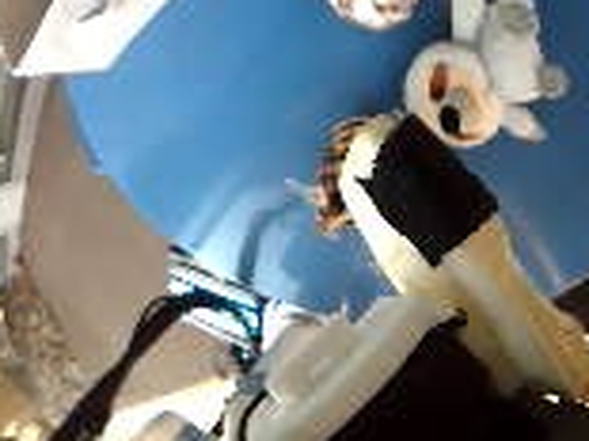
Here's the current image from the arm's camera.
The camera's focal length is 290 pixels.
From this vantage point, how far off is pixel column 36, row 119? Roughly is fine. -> Looks like 5 ft.
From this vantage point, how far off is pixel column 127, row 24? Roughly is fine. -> Looks like 1 ft.
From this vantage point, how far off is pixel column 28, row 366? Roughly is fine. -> Looks like 12 ft.
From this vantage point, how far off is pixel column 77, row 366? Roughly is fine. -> Looks like 11 ft.
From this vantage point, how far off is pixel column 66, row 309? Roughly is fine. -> Looks like 9 ft.
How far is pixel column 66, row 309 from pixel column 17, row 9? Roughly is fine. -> Just about 12 ft.
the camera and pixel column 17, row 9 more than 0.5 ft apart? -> yes
